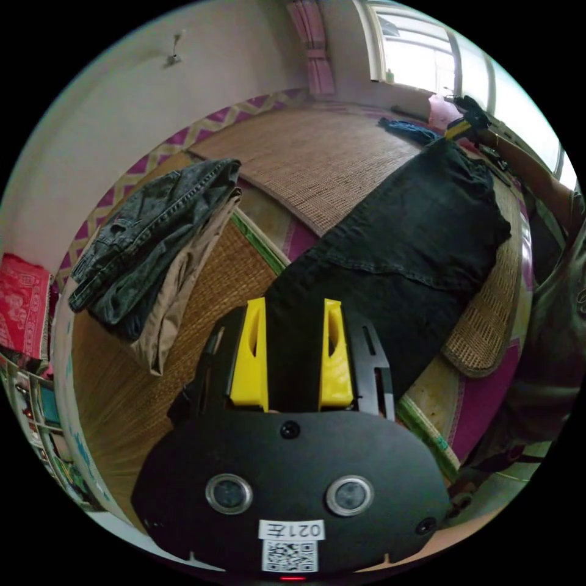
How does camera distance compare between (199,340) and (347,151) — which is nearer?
(199,340)

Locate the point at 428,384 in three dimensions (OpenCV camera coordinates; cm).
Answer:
(21.6, 13.8, 20.8)

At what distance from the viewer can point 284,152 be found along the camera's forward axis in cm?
54.2

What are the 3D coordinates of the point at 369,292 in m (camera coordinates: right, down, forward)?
(0.119, -0.011, 0.261)

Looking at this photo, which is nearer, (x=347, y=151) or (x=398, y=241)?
(x=398, y=241)

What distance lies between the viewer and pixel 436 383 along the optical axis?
20.5 centimetres

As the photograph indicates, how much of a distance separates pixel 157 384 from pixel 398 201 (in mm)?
673

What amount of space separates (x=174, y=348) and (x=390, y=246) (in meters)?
0.46

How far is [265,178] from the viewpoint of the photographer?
0.46 metres

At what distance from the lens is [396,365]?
0.20 meters

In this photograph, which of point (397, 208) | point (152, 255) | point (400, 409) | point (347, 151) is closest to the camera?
point (400, 409)

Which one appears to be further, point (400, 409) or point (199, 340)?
point (199, 340)

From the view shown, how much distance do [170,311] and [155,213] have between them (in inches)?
7.65

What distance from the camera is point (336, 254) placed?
297 mm

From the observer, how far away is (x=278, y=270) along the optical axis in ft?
0.99

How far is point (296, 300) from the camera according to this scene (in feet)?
0.88

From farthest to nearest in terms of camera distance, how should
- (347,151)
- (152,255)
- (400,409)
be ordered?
(347,151), (152,255), (400,409)

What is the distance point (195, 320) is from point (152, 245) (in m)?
0.17

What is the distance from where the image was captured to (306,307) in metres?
0.26

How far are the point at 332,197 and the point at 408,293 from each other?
29.1 centimetres

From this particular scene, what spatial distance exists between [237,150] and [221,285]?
83.6 centimetres

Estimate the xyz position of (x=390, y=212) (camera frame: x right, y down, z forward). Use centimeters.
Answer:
(21.7, -19.6, 32.9)

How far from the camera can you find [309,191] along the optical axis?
39.8 cm
